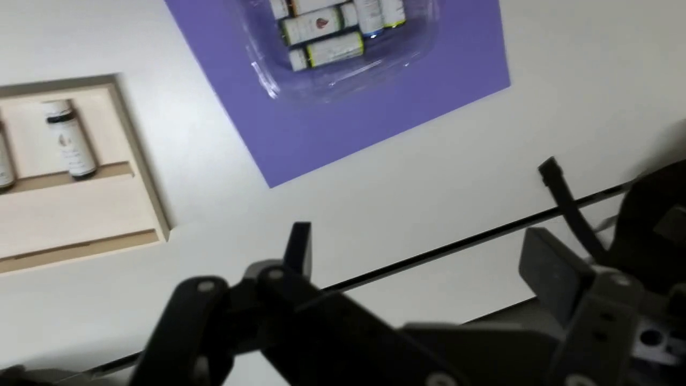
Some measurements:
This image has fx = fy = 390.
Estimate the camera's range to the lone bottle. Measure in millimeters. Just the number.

389

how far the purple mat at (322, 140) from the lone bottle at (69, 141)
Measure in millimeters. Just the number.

259

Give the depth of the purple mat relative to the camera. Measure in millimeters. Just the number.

472

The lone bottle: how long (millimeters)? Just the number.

81

